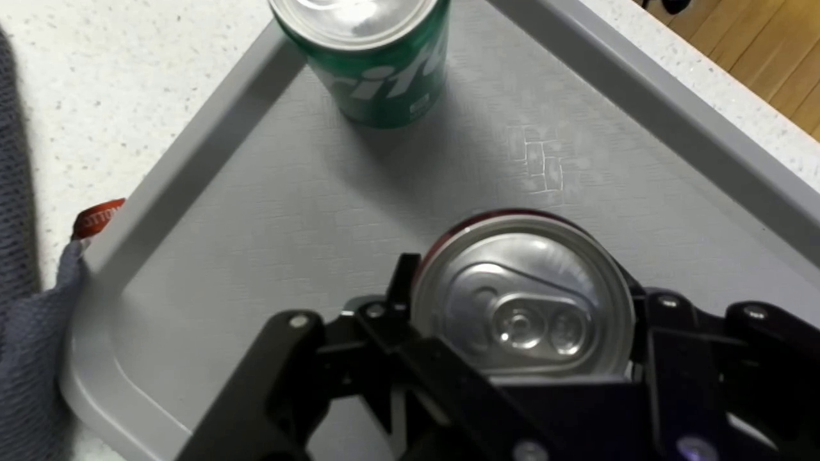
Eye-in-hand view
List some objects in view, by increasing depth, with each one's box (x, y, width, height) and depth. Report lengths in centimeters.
green soda can: [269, 0, 181, 128], 14.3 cm
gray cloth towel: [0, 31, 81, 430], 21.3 cm
gray plastic tray: [61, 0, 759, 461], 23.7 cm

